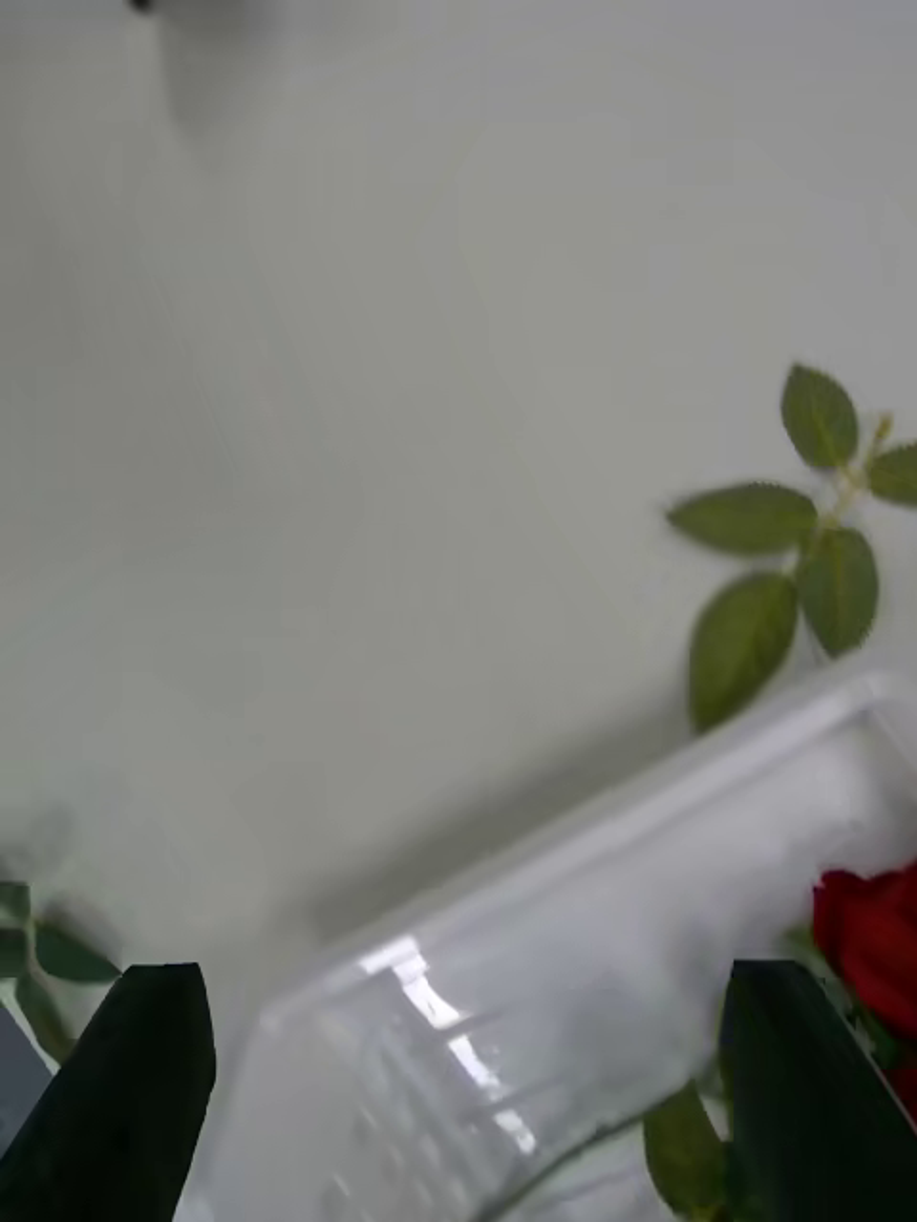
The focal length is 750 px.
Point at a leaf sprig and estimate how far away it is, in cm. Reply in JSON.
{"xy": [831, 575], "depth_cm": 32.3}
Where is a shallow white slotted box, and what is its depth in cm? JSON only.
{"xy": [438, 1058], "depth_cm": 38.8}
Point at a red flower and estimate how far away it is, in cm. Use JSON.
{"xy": [870, 936], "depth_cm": 29.7}
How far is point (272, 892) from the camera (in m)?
0.397
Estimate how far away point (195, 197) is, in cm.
34.3
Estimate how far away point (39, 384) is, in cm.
37.0
